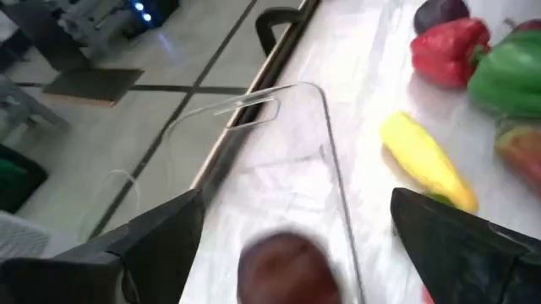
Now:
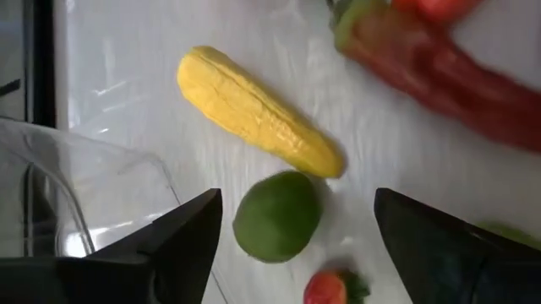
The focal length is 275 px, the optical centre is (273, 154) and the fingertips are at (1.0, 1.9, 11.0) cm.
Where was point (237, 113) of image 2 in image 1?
[417, 154]
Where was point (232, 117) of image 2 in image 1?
[412, 155]
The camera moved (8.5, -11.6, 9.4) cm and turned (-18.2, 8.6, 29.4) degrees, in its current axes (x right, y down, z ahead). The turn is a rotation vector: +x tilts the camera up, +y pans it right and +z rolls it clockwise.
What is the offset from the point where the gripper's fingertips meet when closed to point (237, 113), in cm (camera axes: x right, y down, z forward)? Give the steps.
Match in image 1: (417, 154)
Lens distortion: small
With the camera's turn undone = (417, 154) rotated by (18.2, -8.6, -29.4) degrees = (339, 6)
Parallax in y = 6 − 113 = -107 px
Pixels from centre = 6 − 154 = -148 px
Depth = (focal length × move down − pixels from centre × move ahead) ÷ parallax = (275 × (-11.6) − (-148) × 9.4) ÷ (-107) = (-3190 − (-1391.2)) ÷ (-107) = -1798.8 ÷ (-107) = 16.8 cm
Right of the camera = (x − centre x) × depth ÷ focal length = (237 − 273) × 16.8 ÷ 275 = -2.2 cm
Down from the camera = (y − centre y) × depth ÷ focal length = (113 − 154) × 16.8 ÷ 275 = -2.5 cm
Offset = (right, down, depth) − fingertips = (-2.2, -2.5, 16.8) − (1.0, 1.9, 11.0) = (-3.2, -4.4, 5.8) cm
Would the fingertips close on that exact spot? no
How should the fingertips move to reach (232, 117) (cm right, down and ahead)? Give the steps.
Match in image 1: (412, 155)
Lens distortion: small
With the camera's turn undone = (412, 155) rotated by (18.2, -8.6, -29.4) degrees = (335, 9)
Parallax in y = 9 − 117 = -108 px
Pixels from centre = 9 − 154 = -145 px
Depth = (focal length × move down − pixels from centre × move ahead) ÷ parallax = (275 × (-11.6) − (-145) × 9.4) ÷ (-108) = (-3190 − (-1363)) ÷ (-108) = -1827 ÷ (-108) = 16.9 cm
Right of the camera = (x − centre x) × depth ÷ focal length = (232 − 273) × 16.9 ÷ 275 = -2.5 cm
Down from the camera = (y − centre y) × depth ÷ focal length = (117 − 154) × 16.9 ÷ 275 = -2.3 cm
Offset = (right, down, depth) − fingertips = (-2.5, -2.3, 16.9) − (1.0, 1.9, 11.0) = (-3.5, -4.2, 5.9) cm
Would the fingertips close on that exact spot? no
